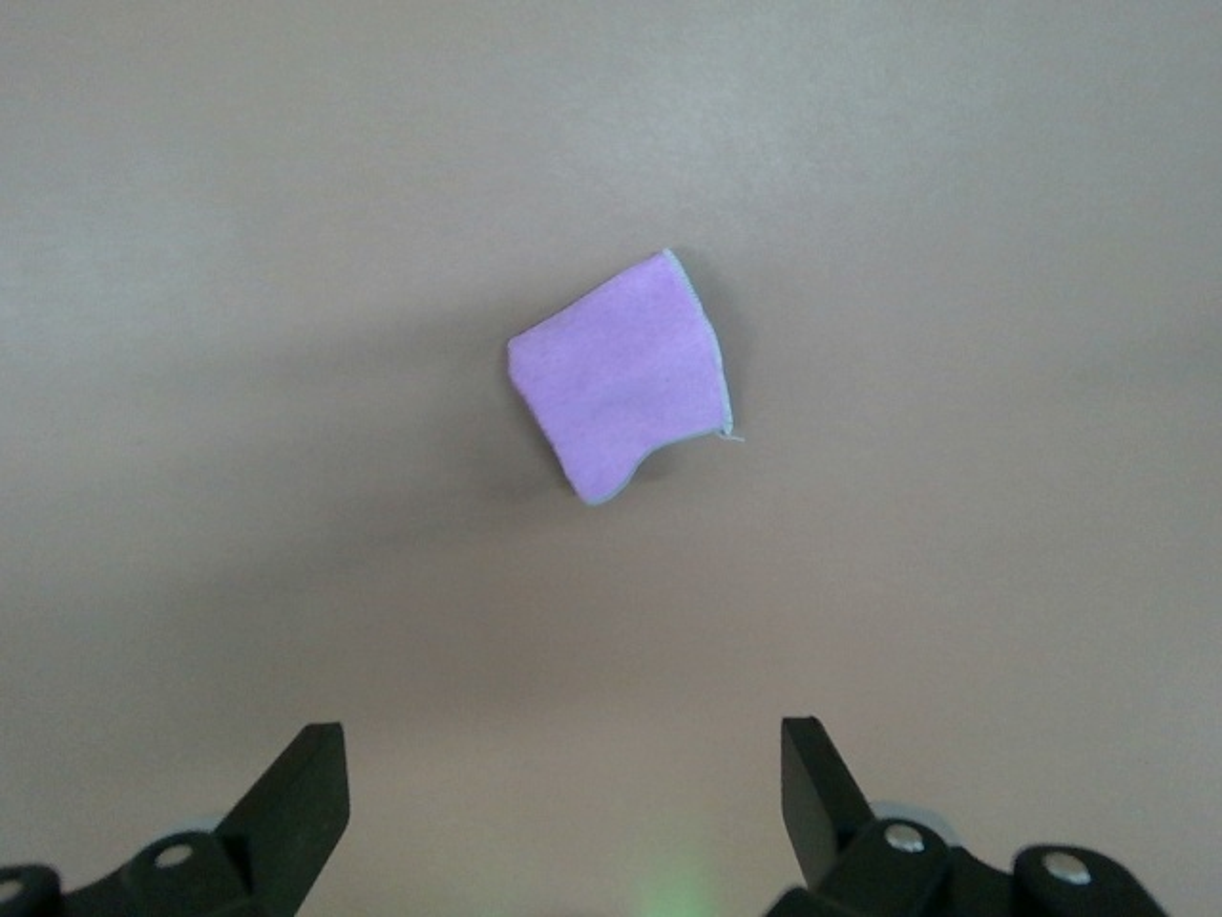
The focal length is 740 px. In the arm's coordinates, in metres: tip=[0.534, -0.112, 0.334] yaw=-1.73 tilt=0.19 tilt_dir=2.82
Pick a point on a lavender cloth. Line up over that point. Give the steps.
Lavender cloth: at (621, 381)
Spot straight below the gripper: (608, 408)
Gap right in the picture ~ 0.007 m
Gap up in the picture ~ 0.016 m
Picture right, in the arm's axes = (cos(yaw), sin(yaw)) = (cos(-1.73), sin(-1.73)) = (-0.159, -0.987)
Picture up, in the arm's axes = (-sin(yaw), cos(yaw)) = (0.987, -0.159)
Move = gap right * picture right + gap up * picture up = 0.007 * (-0.159, -0.987) + 0.016 * (0.987, -0.159) = (0.015, -0.009) m
Goal = tip + move = (0.534, -0.112) + (0.015, -0.009) = (0.549, -0.121) m
Length of the move = sqrt(0.015**2 + (-0.009)**2) = 0.017 m
Lined up already (within 0.02 m)? 0.017 < 0.02, so yes
